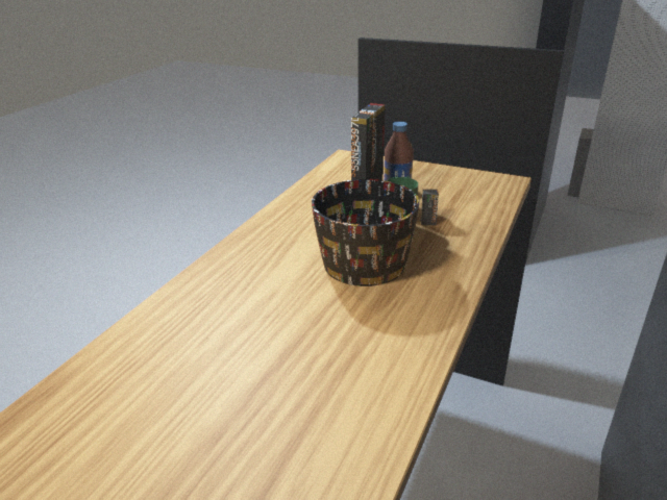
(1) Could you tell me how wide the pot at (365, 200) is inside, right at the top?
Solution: 18.8 cm.
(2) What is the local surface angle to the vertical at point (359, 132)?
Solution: 0°.
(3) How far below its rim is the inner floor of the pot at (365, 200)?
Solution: 13.0 cm.
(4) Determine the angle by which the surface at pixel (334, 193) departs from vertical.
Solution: 5°.
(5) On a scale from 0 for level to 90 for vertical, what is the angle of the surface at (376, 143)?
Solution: 90°.
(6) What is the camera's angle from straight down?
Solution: 59°.
